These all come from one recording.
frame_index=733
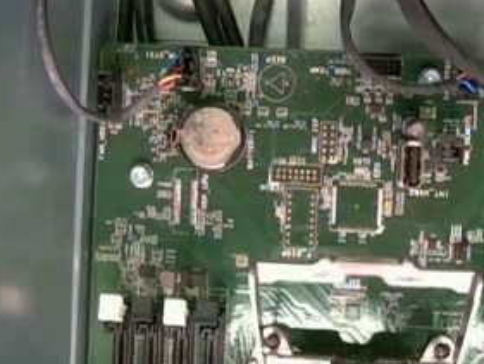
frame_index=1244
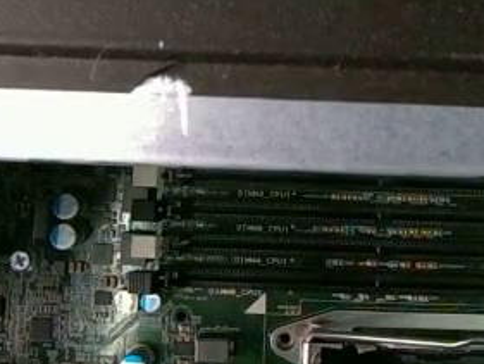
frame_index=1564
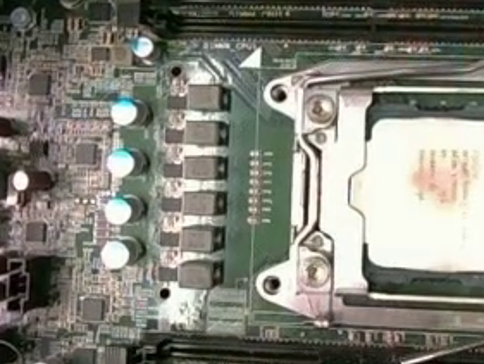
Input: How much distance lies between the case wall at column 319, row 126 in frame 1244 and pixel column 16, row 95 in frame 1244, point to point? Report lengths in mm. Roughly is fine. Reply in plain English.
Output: Roughly 29 millimetres in a straight line.
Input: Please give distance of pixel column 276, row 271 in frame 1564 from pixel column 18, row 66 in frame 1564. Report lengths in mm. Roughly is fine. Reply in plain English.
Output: 102 millimetres
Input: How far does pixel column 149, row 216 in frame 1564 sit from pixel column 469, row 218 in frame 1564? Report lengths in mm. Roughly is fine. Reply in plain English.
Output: Looks like 94 millimetres.
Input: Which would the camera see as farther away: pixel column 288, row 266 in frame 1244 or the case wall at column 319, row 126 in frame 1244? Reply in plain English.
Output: Pixel column 288, row 266 in frame 1244, by depth.
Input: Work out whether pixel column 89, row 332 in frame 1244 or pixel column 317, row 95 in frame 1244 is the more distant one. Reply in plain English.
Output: pixel column 89, row 332 in frame 1244
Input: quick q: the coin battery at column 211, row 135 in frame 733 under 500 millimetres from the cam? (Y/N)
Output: Y
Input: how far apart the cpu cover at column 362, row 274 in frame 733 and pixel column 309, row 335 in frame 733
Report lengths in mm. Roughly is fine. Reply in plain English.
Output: Estimated: 26 millimetres.
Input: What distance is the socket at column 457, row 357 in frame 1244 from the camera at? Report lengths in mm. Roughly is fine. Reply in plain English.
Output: About 206 millimetres from the camera.
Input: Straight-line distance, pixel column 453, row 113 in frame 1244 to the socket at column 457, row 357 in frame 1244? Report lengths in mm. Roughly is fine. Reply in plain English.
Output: Looks like 162 millimetres.
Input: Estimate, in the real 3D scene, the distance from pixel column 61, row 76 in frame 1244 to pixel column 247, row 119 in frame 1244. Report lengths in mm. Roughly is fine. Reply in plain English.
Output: 18 millimetres
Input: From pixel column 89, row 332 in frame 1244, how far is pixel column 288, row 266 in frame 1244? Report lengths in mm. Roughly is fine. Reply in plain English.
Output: It's about 65 millimetres.
